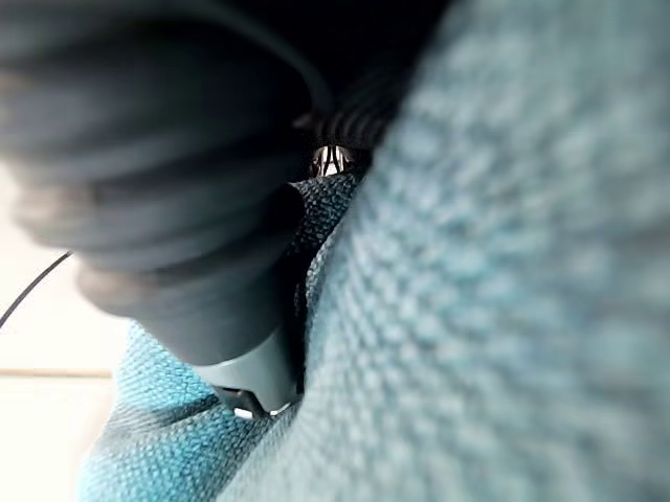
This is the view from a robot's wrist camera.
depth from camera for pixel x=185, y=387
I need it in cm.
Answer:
The camera is 9.7 cm from pixel x=185, y=387.
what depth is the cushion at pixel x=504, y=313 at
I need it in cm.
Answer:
The camera is 4.5 cm from the cushion at pixel x=504, y=313.
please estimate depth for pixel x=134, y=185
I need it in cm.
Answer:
4.7 cm, roughly.
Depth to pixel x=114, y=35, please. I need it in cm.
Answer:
Approximately 3.2 cm.
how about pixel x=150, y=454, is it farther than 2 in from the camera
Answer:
yes
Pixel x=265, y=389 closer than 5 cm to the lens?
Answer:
no
